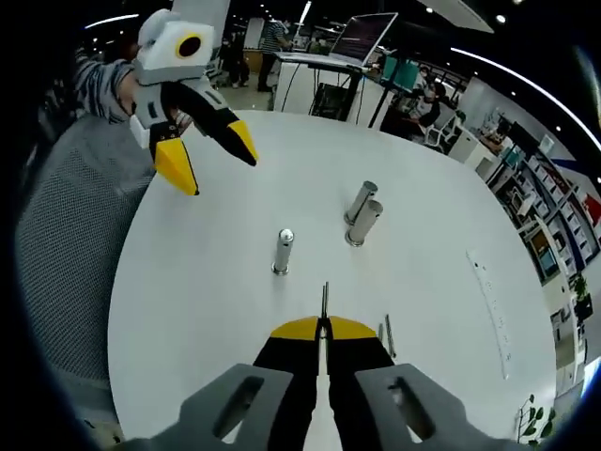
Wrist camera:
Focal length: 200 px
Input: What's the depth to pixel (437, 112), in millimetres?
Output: approx. 1649 mm
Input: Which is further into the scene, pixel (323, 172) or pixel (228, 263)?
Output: pixel (323, 172)
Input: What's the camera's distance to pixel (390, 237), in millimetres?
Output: approx. 281 mm
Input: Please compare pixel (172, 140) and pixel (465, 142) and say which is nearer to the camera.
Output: pixel (172, 140)
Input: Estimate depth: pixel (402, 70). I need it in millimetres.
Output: approx. 1144 mm
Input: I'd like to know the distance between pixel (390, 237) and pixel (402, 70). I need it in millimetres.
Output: approx. 1718 mm
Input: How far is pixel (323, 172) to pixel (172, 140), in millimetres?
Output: approx. 262 mm
